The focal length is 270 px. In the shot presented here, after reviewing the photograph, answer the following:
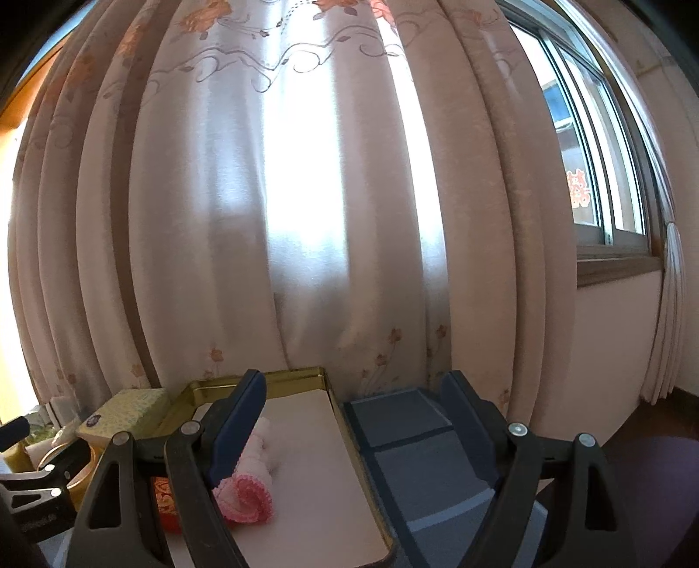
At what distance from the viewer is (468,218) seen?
0.222 metres

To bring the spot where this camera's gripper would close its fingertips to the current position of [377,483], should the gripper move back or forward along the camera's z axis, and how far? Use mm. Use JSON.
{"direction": "forward", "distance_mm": 67}

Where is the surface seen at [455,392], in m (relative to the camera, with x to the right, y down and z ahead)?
(0.038, 0.034, 0.091)

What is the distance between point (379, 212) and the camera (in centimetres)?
29.4

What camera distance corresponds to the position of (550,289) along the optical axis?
0.270 m

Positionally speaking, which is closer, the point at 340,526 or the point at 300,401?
the point at 340,526

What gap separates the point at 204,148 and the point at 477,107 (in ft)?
0.984

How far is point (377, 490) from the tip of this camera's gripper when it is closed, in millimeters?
140

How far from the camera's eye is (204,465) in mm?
55

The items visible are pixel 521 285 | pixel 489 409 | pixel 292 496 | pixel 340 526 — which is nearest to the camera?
pixel 489 409

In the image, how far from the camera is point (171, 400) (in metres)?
0.296

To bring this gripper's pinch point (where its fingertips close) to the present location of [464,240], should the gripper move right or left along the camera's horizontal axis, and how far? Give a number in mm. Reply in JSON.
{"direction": "right", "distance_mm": 104}

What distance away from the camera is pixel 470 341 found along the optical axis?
253mm

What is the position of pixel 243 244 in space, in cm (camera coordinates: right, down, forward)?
(-12.5, -6.6, 28.5)

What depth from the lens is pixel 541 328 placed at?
21.1 centimetres

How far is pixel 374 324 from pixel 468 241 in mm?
154

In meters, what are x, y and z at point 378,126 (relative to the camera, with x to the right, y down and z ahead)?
(0.031, -0.207, 0.267)

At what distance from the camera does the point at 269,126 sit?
28.1cm

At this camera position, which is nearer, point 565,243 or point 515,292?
point 515,292

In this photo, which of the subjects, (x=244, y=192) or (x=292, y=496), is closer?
(x=292, y=496)

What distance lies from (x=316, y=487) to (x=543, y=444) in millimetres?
195

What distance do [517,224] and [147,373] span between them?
1.575 ft

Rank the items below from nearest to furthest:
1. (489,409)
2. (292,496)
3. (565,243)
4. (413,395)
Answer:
1. (489,409)
2. (292,496)
3. (565,243)
4. (413,395)

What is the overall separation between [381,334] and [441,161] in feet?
0.702

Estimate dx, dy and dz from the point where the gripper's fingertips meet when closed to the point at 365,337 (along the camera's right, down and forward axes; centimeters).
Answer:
(1.5, 0.9, 20.7)

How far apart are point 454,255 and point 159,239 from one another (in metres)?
0.336

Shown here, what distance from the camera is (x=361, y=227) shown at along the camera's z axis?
0.985ft
